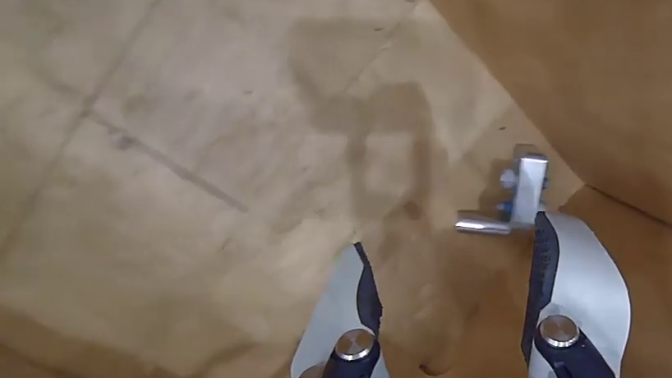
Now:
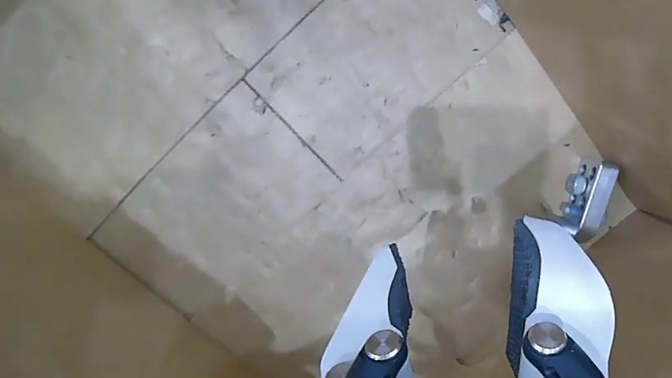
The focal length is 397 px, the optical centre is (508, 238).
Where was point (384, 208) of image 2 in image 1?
[303, 231]
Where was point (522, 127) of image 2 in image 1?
[448, 115]
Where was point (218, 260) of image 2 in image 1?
[118, 325]
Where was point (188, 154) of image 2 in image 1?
[43, 213]
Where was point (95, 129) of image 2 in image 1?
out of view
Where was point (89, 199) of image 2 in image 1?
out of view
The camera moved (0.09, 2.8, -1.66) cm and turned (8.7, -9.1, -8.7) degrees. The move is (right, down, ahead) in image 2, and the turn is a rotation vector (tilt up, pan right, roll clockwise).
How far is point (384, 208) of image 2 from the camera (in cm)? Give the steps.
Match in image 1: (303, 231)
Lens distortion: small
Without the rotation = (303, 231) rotated by (-8.7, 9.1, 8.7) degrees = (375, 265)
Disparity in y = 265 - 208 = 57 px
Pixels from centre = 265 - 238 = 27 px
Depth = (focal length * move down - pixels from centre * move ahead) / disparity = (397 * 2.8 - 27 * (-1.66)) / 57 = (1111.6 - (-44.82)) / 57 = 1156.42 / 57 = 20.3 cm
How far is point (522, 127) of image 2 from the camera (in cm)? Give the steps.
Match in image 1: (448, 115)
Lens distortion: small
Without the rotation = (448, 115) rotated by (-8.7, 9.1, 8.7) degrees = (526, 177)
Disparity in y = 177 - 127 = 50 px
Pixels from centre = 177 - 238 = -61 px
Depth = (focal length * move down - pixels from centre * move ahead) / disparity = (397 * 2.8 - (-61) * (-1.66)) / 50 = (1111.6 - 101.26) / 50 = 1010.34 / 50 = 20.2 cm
